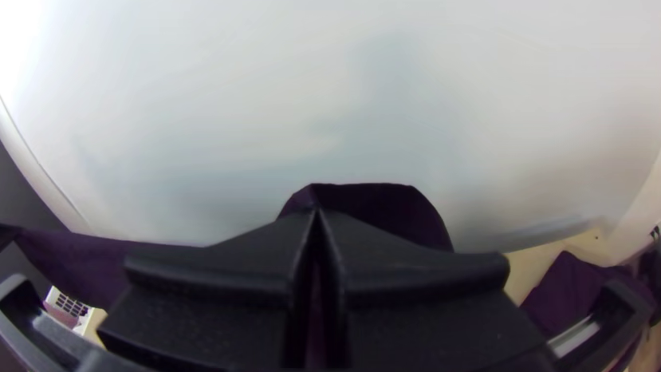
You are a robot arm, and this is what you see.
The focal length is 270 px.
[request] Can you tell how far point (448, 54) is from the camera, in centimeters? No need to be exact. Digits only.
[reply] 25
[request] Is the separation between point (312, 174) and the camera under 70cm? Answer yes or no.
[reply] yes
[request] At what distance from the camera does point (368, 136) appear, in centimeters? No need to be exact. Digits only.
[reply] 33
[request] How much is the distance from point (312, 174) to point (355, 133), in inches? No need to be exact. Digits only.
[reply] 4
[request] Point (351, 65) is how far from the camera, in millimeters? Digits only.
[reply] 269
